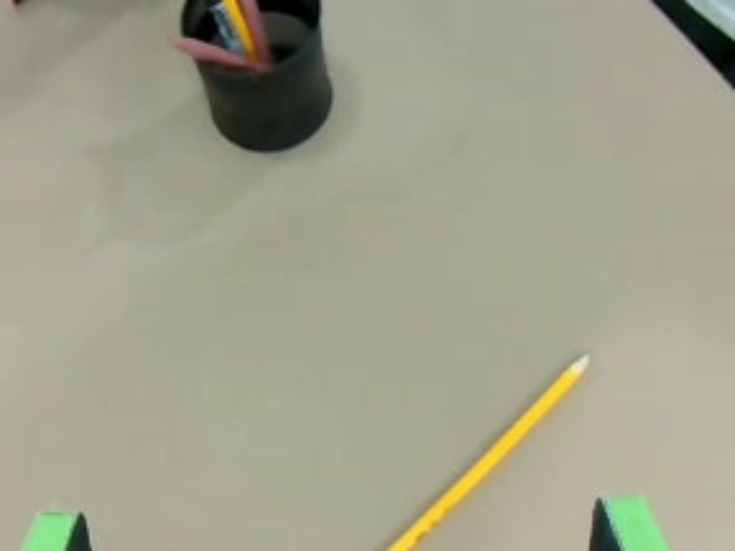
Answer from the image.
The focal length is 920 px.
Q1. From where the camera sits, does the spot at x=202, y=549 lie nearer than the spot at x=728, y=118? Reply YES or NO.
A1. YES

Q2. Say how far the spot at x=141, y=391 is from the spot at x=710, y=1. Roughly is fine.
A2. Around 0.56 m

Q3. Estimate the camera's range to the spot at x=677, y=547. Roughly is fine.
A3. Around 0.50 m

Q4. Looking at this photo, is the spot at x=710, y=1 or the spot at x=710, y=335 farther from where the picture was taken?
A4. The spot at x=710, y=1

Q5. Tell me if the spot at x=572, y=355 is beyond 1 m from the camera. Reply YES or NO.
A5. NO

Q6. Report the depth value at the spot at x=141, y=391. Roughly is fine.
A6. Around 0.54 m

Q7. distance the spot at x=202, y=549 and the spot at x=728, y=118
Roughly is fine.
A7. Around 0.44 m

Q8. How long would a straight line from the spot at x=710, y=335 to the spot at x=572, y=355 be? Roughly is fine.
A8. Around 0.09 m

